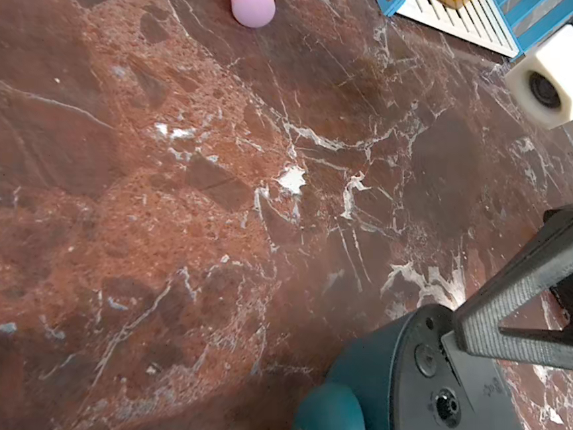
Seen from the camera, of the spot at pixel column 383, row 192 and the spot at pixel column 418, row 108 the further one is the spot at pixel column 418, row 108.
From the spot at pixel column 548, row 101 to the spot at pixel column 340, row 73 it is 16.9 centimeters.
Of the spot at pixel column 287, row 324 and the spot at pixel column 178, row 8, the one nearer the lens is the spot at pixel column 287, row 324.
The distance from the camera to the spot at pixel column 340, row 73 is 32.5 centimeters.
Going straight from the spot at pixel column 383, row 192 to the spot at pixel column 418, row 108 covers 11.9 centimeters.
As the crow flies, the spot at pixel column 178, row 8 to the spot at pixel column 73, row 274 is 15.3 centimeters.
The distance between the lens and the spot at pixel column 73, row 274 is 17.1 centimeters.
